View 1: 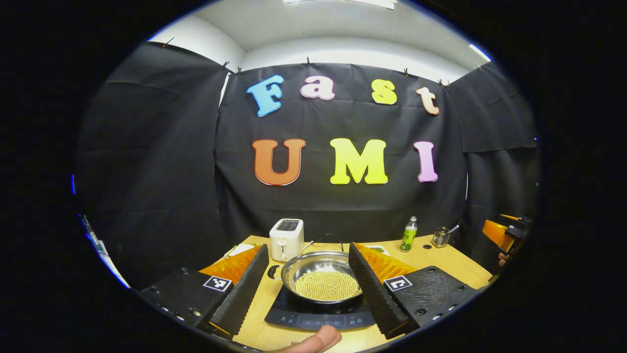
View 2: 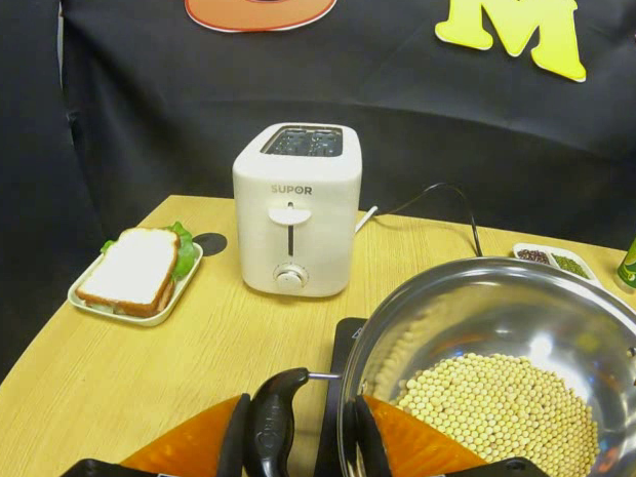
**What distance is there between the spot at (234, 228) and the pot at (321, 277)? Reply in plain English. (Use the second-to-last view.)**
Going straight from the spot at (234, 228) to the pot at (321, 277) covers 70.1 centimeters.

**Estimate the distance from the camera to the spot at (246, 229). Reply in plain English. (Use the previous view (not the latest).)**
The range from the camera to the spot at (246, 229) is 87.8 centimeters.

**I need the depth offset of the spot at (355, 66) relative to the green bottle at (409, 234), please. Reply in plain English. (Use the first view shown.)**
The difference in camera distance, the spot at (355, 66) minus the green bottle at (409, 234), is 28.9 centimeters.

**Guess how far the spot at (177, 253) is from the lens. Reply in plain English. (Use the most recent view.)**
Looking through the camera, the spot at (177, 253) is about 33.7 centimeters away.

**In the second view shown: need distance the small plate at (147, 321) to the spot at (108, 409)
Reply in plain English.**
A straight line from the small plate at (147, 321) to the spot at (108, 409) would be 10.5 centimeters long.

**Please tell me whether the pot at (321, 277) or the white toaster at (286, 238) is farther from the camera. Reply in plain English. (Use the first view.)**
Between the pot at (321, 277) and the white toaster at (286, 238), the object deeper in the scene is the white toaster.

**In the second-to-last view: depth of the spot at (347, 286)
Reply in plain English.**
The spot at (347, 286) appears at a camera distance of 35.0 centimeters.

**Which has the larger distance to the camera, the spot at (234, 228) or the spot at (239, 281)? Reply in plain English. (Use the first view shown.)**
When the spot at (234, 228) and the spot at (239, 281) are compared by camera distance, the farther is the spot at (234, 228).

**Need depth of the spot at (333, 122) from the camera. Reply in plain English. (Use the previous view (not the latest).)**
The spot at (333, 122) appears at a camera distance of 87.7 centimeters.

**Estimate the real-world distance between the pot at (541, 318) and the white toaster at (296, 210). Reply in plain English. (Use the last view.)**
A straight line from the pot at (541, 318) to the white toaster at (296, 210) would be 23.0 centimeters long.

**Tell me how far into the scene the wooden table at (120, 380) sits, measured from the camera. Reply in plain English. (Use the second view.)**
The range from the camera to the wooden table at (120, 380) is 21.9 centimeters.

